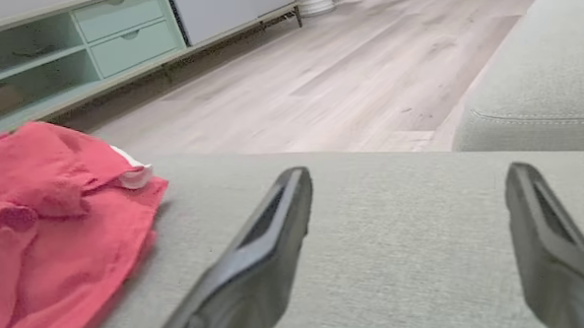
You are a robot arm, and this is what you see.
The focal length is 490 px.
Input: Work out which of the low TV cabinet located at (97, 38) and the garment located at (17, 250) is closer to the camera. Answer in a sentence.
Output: Comparing the low TV cabinet located at (97, 38) with the garment located at (17, 250), the nearer to the camera is the garment.
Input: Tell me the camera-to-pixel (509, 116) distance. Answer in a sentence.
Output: The z-distance from the camera to pixel (509, 116) is 49.8 cm.
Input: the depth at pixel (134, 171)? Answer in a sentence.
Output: Relative to the camera, pixel (134, 171) sits at a depth of 41.2 cm.
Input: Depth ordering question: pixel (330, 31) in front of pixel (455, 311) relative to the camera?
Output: No.
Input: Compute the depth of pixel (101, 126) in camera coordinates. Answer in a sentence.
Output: Measured from the camera, pixel (101, 126) is 223.6 cm away.
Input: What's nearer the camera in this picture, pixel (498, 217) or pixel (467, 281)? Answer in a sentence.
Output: Comparing pixel (498, 217) and pixel (467, 281), the smaller distance from the camera belongs to pixel (467, 281).
